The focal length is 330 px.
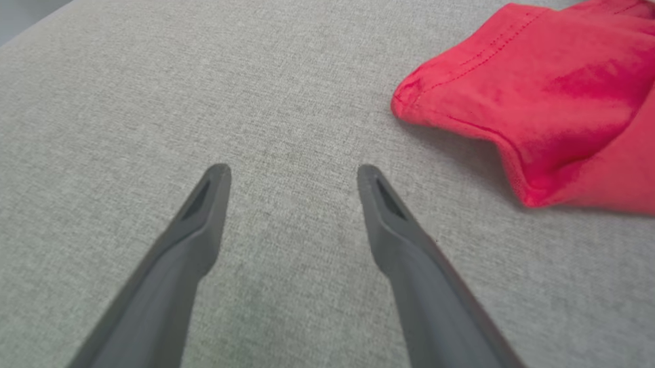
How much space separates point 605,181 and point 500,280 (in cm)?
5.3

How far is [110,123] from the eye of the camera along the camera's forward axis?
162mm

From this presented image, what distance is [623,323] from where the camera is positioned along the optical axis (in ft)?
0.37

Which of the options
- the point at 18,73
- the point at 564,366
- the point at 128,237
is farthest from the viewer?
the point at 18,73

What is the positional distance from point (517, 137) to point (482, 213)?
32 millimetres

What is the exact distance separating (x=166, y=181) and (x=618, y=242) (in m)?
0.18

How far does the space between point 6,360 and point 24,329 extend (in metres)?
0.01

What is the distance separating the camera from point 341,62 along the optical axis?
183mm

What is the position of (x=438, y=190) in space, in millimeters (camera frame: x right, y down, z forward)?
(45, 3, 139)

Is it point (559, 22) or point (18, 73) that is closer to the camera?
point (559, 22)

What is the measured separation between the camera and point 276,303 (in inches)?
4.68

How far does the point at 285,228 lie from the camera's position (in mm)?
131

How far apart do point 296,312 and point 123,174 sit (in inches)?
3.92

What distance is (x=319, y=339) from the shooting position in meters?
0.11

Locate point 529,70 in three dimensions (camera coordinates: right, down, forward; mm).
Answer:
(89, -51, 147)

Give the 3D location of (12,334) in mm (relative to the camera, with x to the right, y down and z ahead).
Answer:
(-118, 57, 117)

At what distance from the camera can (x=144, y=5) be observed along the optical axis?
234 mm

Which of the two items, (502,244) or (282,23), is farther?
(282,23)

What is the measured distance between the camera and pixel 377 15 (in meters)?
0.21

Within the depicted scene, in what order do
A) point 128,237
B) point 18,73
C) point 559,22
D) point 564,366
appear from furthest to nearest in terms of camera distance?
point 18,73 → point 559,22 → point 128,237 → point 564,366

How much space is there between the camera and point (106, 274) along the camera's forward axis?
12.5 cm

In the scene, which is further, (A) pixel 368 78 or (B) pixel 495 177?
(A) pixel 368 78

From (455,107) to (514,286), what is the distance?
0.07m
